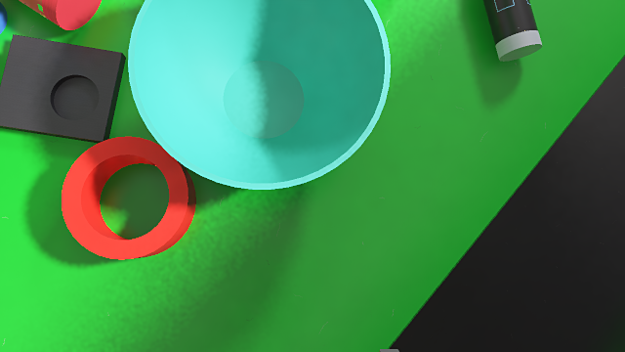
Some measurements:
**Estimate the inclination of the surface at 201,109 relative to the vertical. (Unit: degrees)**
40

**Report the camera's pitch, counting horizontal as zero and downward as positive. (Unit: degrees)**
81

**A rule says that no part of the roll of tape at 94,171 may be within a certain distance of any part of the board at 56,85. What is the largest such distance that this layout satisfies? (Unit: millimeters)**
11

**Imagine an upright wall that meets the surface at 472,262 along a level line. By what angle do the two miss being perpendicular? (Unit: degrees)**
90

